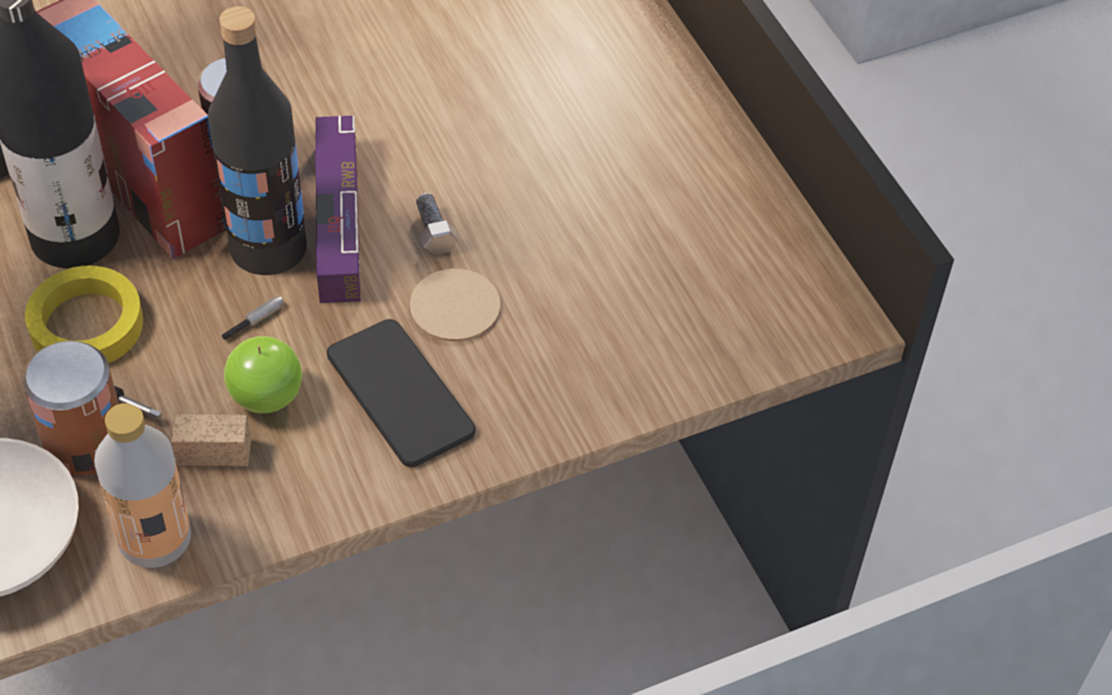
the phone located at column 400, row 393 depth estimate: 1.76 m
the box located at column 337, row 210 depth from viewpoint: 1.85 m
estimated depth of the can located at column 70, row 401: 1.62 m
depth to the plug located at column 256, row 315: 1.81 m
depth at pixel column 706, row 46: 2.05 m
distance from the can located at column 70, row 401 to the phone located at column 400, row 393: 0.31 m
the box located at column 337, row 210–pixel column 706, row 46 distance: 0.47 m
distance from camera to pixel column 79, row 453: 1.67 m
